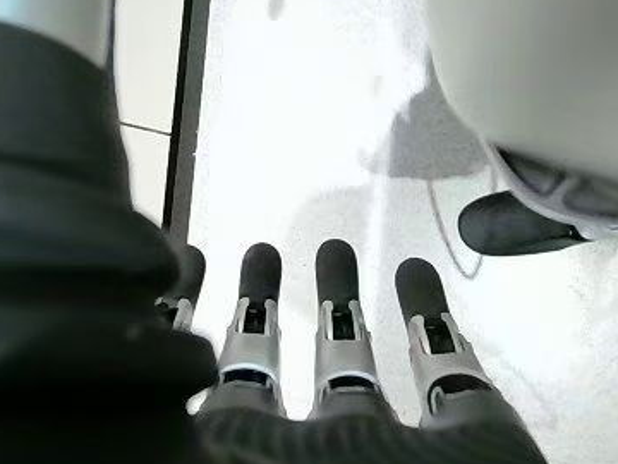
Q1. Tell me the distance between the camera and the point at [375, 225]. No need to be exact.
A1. 62cm

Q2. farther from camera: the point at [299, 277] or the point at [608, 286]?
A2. the point at [299, 277]

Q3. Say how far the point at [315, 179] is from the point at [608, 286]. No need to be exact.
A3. 31cm

